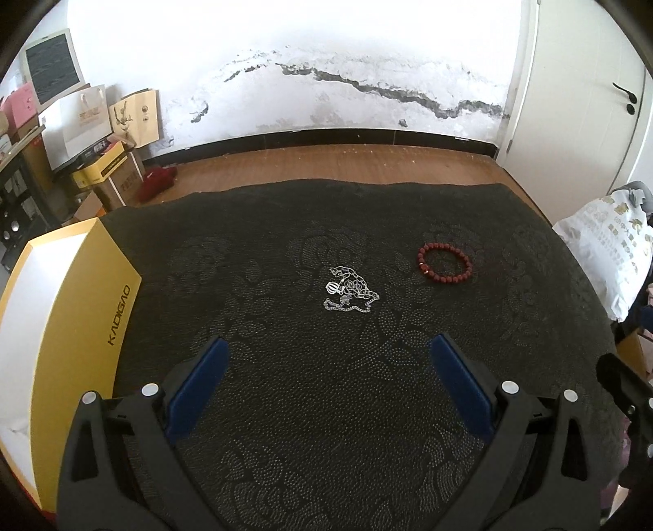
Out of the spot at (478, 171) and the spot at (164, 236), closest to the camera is the spot at (164, 236).
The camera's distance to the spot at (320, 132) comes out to 1.358 m.
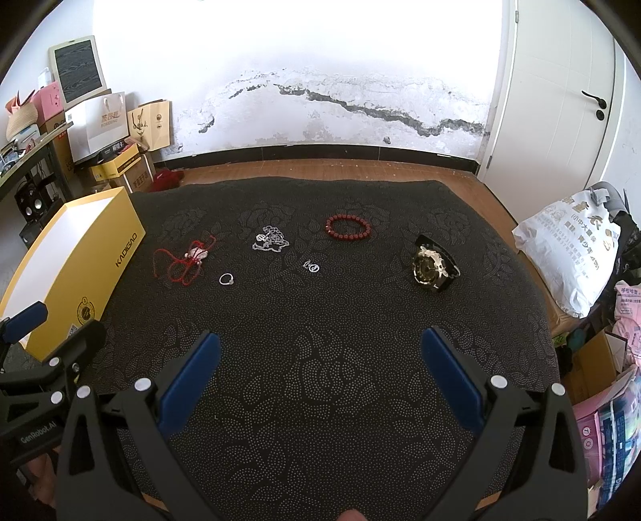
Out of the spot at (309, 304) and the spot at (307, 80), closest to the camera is the spot at (309, 304).
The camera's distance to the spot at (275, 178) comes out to 0.505 m.
